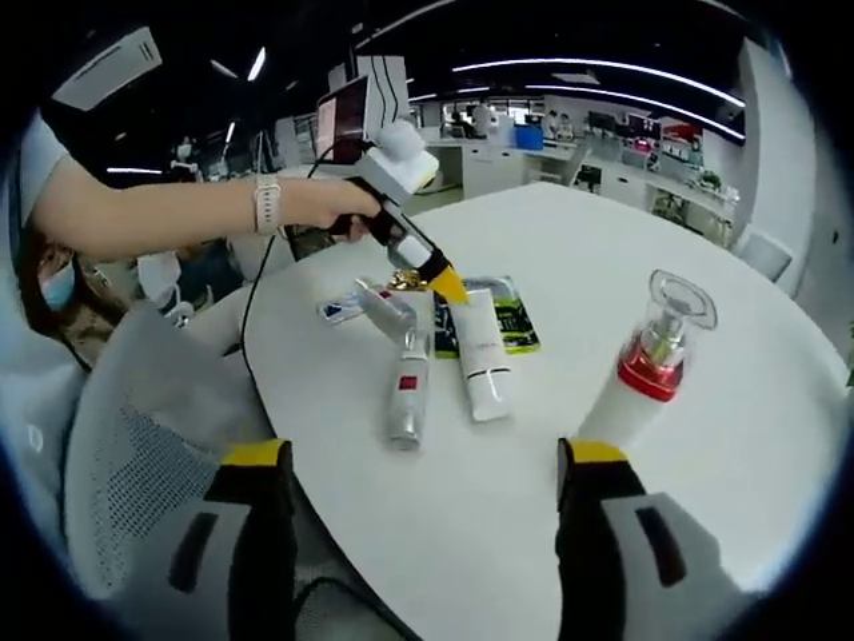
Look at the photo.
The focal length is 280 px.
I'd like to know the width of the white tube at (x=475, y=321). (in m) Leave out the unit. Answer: 0.041
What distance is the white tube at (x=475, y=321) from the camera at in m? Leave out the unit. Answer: 0.305
